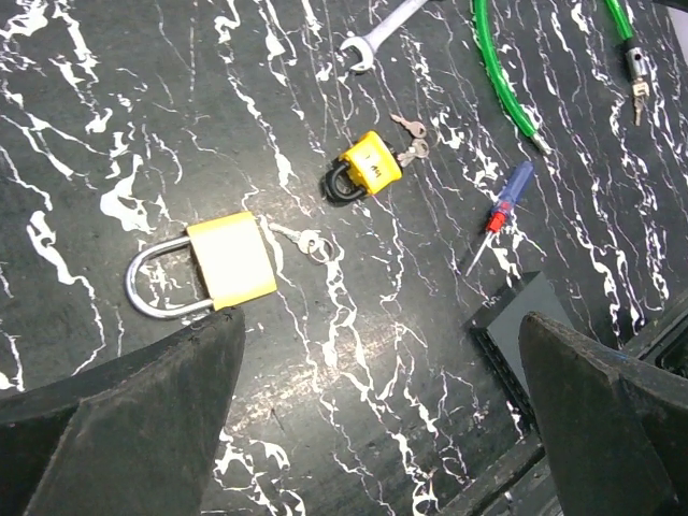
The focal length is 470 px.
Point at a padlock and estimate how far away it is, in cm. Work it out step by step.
Location: (223, 239)
Edges: (126, 288), (265, 251)
Span in pixels = √((265 − 126)² + (288 − 251)²) = 144 px
Physical span ≈ 10.0 cm
Depth = focal length × physical span / span in pixels = 470 × 10.0 / 144 = 32.6 cm
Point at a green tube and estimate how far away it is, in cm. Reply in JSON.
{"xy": [482, 26], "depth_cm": 51.7}
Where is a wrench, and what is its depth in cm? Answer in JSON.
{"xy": [366, 43], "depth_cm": 44.2}
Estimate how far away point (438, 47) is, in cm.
49.3
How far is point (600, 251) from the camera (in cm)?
58.7
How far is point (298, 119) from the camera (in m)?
0.41
